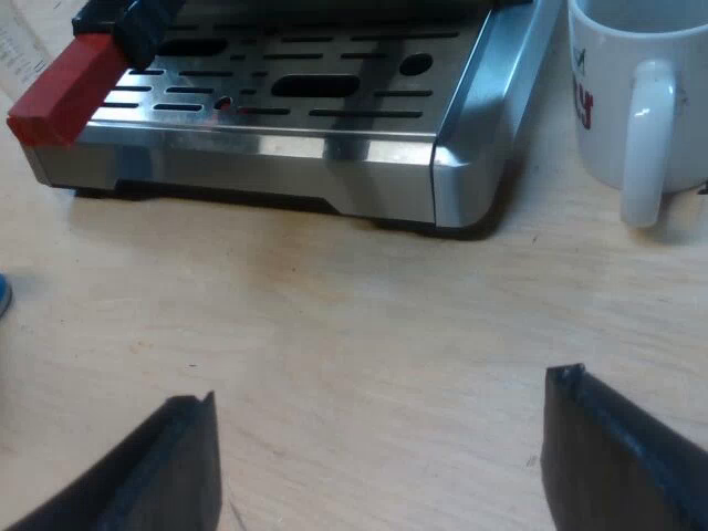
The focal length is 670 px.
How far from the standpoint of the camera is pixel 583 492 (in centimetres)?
9.9

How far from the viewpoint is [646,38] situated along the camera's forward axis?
276mm

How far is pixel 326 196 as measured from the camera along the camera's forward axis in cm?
36.9

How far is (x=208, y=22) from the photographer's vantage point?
18.04 inches

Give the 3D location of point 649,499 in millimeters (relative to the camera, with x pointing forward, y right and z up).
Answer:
(80, 33, -26)

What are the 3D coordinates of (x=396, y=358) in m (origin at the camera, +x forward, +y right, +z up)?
(0.329, 0.016, -0.040)

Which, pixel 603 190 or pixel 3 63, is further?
pixel 3 63

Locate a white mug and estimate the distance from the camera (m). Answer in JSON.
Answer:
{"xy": [608, 101], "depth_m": 0.310}

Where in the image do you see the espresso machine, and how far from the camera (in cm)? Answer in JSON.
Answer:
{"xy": [332, 166], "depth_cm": 35.3}

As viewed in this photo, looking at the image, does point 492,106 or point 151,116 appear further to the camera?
point 151,116

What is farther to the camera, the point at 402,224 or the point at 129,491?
the point at 402,224

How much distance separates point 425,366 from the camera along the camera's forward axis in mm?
322

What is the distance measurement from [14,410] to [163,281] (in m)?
0.106

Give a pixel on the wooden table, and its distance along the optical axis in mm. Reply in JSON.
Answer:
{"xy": [332, 310], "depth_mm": 358}

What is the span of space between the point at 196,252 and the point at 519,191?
7.67 inches

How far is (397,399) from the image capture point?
316 millimetres

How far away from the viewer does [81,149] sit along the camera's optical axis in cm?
42.9

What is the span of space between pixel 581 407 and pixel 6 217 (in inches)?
19.39

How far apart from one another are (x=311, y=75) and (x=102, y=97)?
15.2 centimetres

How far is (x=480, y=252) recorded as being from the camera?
35.3 centimetres
